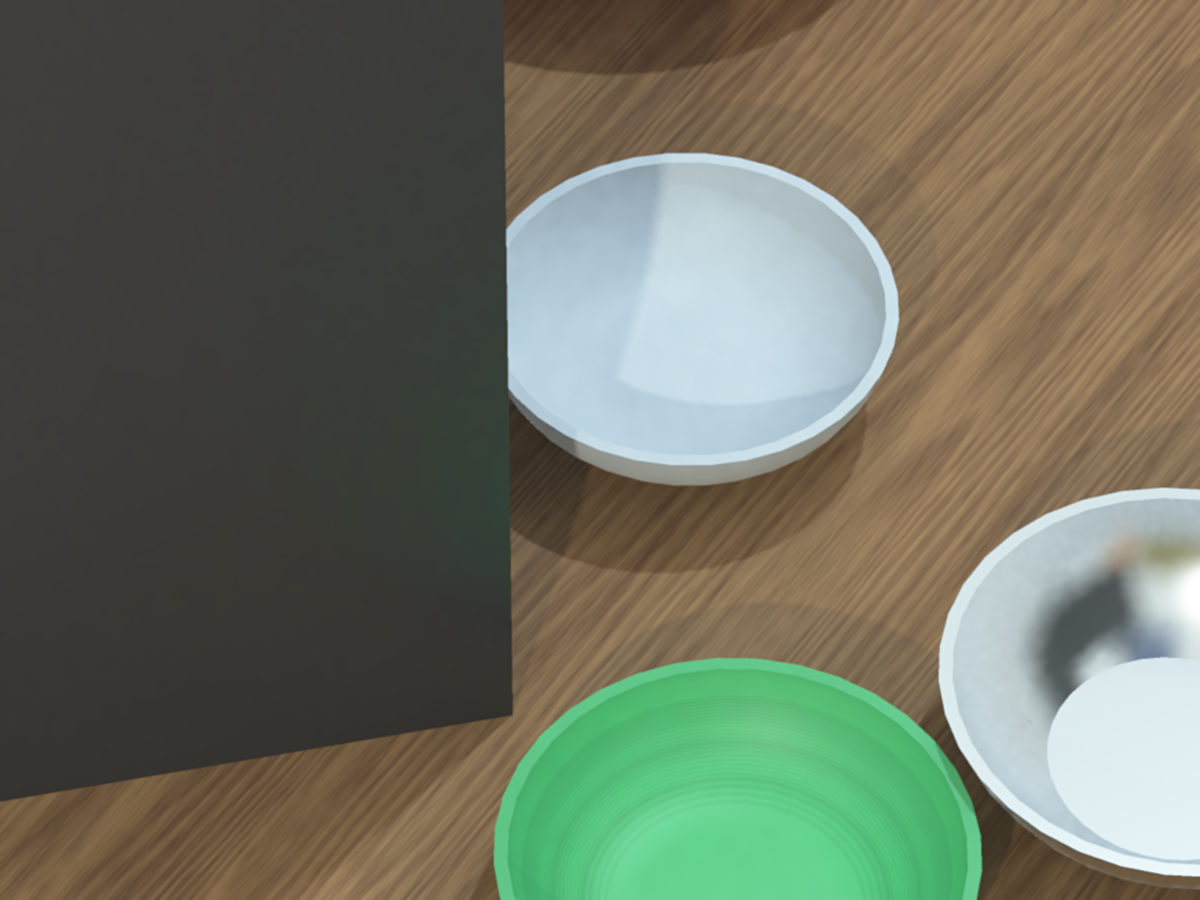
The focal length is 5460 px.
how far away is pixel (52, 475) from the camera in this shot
4 feet
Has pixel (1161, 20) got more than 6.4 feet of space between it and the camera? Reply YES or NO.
NO
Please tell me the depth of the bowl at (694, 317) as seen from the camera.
4 feet
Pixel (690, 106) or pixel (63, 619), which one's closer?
pixel (63, 619)
